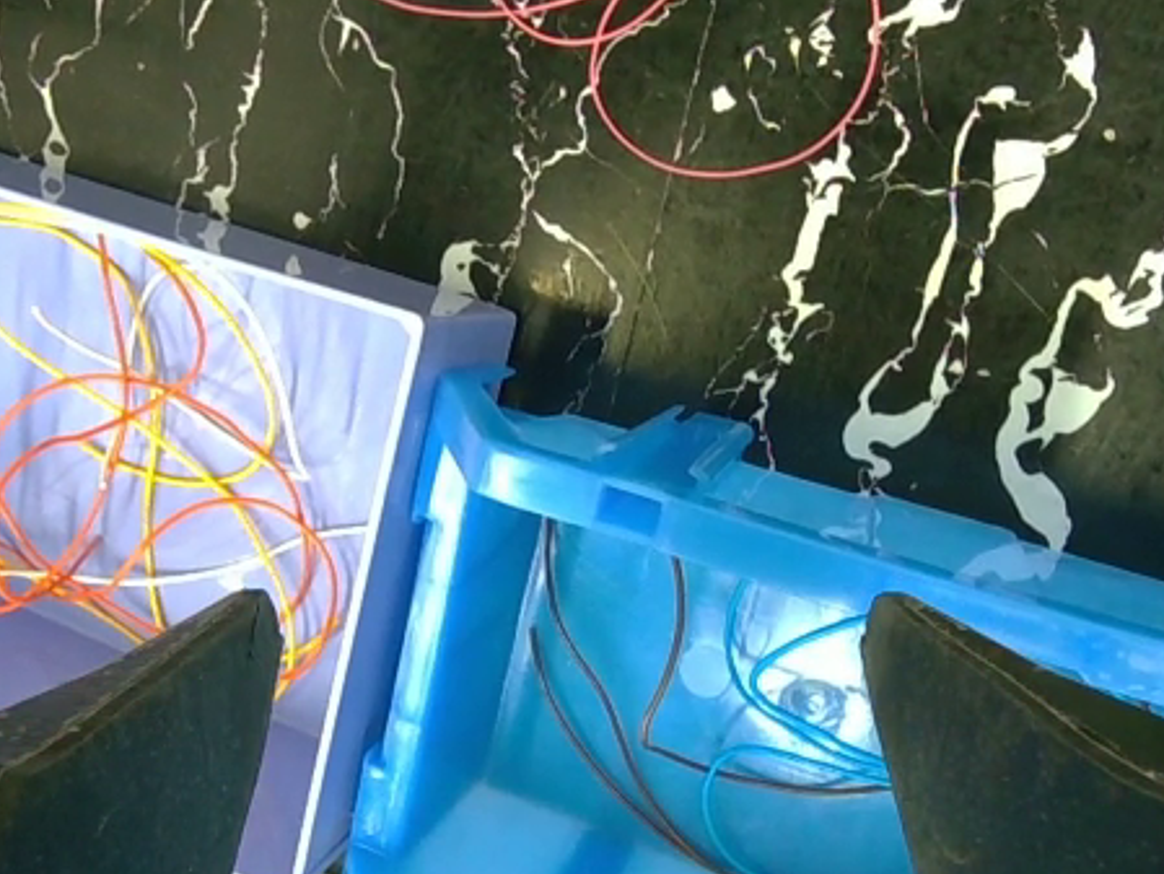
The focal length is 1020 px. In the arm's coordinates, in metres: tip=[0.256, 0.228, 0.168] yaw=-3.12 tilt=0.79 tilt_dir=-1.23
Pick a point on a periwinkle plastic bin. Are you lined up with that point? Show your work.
Periwinkle plastic bin: at (359, 335)
Spot straight below the gripper: (643, 557)
Gap right in the picture ≈ -0.117 m
Gap up in the picture ≈ 0.044 m
Picture right, in the arm's axes = (cos(yaw), sin(yaw)) = (cos(-3.12), sin(-3.12)) = (-1.000, -0.022)
Picture up, in the arm's axes = (-sin(yaw), cos(yaw)) = (0.022, -1.000)
Move = gap right × picture right + gap up × picture up = -0.117 × (-1.000, -0.022) + 0.044 × (0.022, -1.000) = (0.118, -0.041) m
Target = tip + move = (0.256, 0.228) + (0.118, -0.041) = (0.374, 0.187) m
Distance to move = √(0.118² + (-0.041)²) = 0.125 m
Lined up (within 0.02 m)? 0.125 ≥ 0.02, so no
